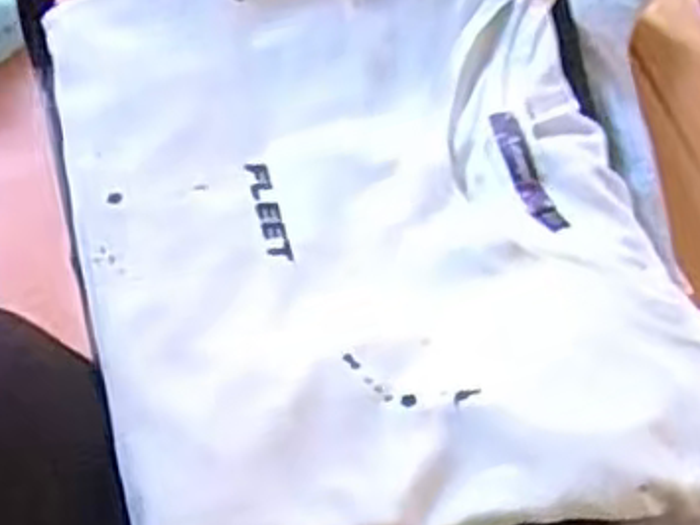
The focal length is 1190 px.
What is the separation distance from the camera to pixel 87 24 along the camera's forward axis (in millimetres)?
542

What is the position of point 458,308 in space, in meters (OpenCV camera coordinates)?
(0.043, 0.018, 0.469)

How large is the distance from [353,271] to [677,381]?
133 mm

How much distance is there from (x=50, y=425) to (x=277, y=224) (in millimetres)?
124

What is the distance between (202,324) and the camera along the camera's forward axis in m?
0.45

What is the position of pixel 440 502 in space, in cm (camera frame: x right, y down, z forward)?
(3.2, 8.5, 41.7)

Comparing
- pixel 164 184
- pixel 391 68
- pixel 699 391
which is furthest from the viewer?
pixel 391 68

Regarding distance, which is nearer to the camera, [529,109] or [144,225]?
[144,225]

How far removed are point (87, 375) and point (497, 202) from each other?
187 millimetres

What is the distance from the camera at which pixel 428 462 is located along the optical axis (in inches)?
16.76

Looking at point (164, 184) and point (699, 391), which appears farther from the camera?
point (164, 184)

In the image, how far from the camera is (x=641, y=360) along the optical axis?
451mm

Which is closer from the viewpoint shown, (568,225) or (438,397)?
(438,397)

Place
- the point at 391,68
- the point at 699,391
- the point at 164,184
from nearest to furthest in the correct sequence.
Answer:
the point at 699,391 < the point at 164,184 < the point at 391,68

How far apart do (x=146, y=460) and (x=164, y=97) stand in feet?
0.57

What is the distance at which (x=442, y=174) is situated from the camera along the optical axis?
517 millimetres

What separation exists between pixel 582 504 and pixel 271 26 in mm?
267

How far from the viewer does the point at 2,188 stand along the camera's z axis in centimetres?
107.4

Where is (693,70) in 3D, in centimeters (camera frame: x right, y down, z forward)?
(18.5, -10.3, 63.3)

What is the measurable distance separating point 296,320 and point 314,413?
0.04 metres

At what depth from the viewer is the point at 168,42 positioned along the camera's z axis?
1.752 ft

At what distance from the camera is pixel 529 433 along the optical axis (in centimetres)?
42.8

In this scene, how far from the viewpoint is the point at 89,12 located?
1.791 ft
